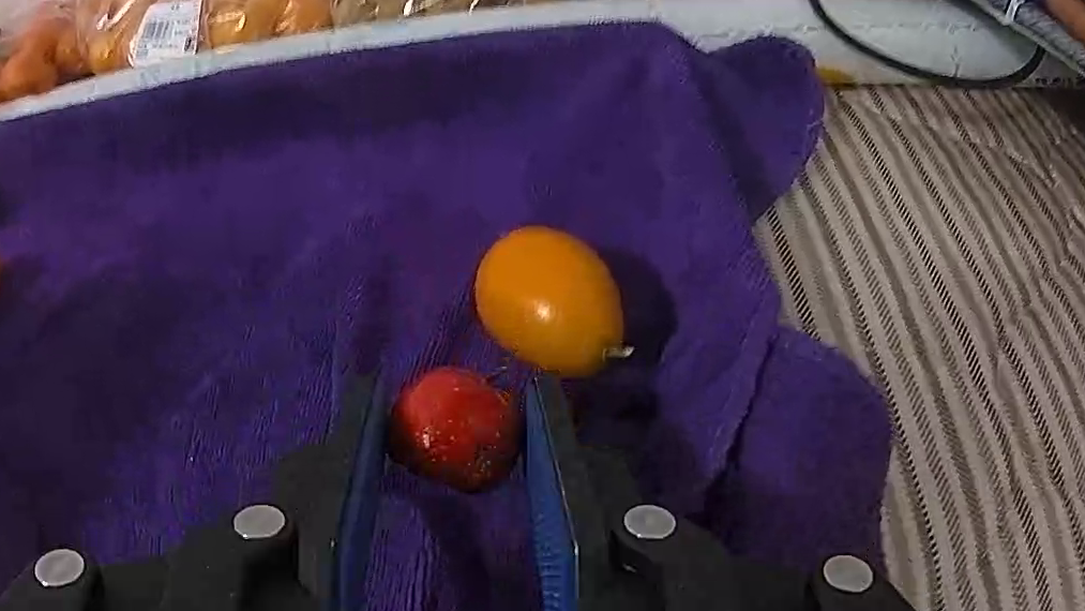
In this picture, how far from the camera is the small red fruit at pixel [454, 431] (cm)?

10.7 centimetres

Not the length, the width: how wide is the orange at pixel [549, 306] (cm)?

3.0 centimetres

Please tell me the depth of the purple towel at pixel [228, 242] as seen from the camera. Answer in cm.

21.5 centimetres

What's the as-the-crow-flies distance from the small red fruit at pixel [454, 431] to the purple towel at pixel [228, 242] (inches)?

5.3 inches

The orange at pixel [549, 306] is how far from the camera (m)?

0.141 metres

